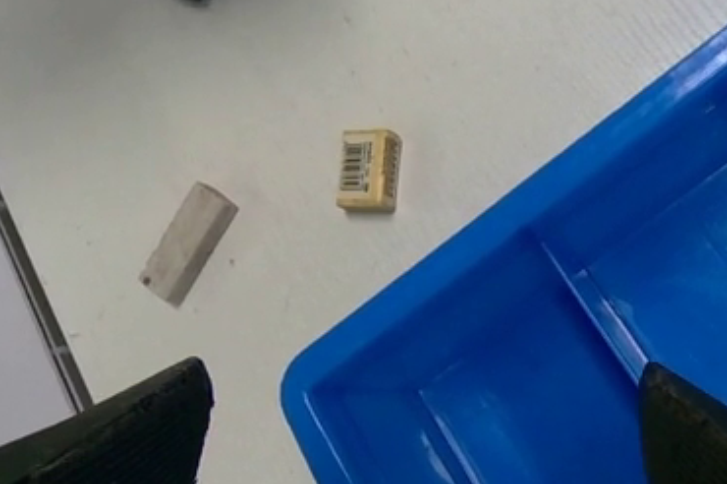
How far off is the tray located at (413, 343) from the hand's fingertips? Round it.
4 in.

